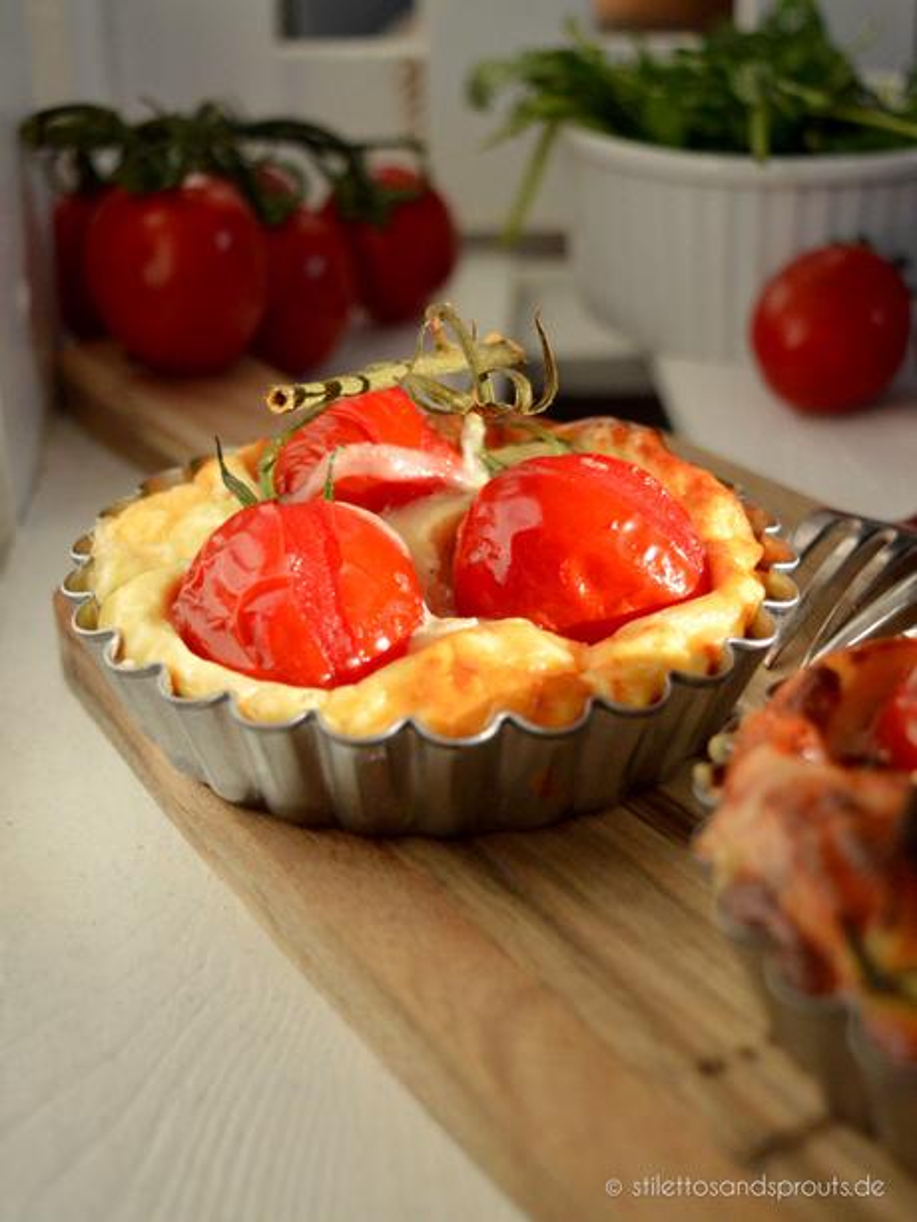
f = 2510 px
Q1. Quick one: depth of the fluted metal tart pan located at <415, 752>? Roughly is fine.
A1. 380 mm

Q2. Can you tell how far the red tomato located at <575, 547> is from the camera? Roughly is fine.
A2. 398 mm

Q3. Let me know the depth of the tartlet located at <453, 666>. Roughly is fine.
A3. 383 mm

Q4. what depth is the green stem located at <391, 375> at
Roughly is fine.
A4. 403 mm

